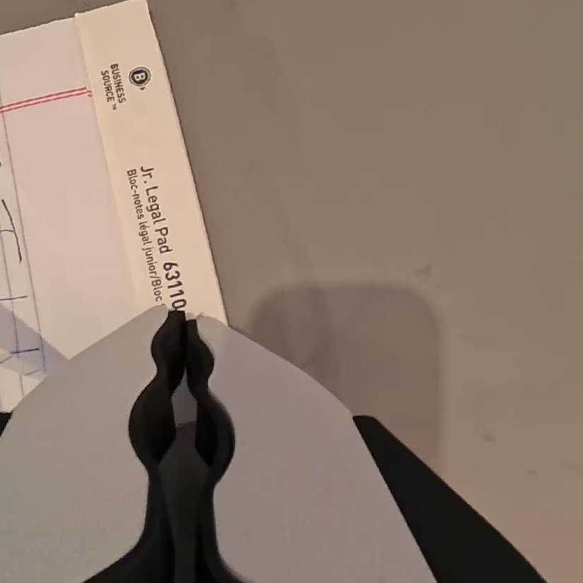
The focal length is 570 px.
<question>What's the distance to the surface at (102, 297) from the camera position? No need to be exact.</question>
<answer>It's 6 in away.</answer>
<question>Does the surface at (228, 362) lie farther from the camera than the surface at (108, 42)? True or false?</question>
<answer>False</answer>
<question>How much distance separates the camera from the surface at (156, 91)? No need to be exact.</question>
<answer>The surface at (156, 91) sits about 7 in away.</answer>
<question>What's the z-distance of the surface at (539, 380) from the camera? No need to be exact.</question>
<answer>Somewhere near 6 in.</answer>
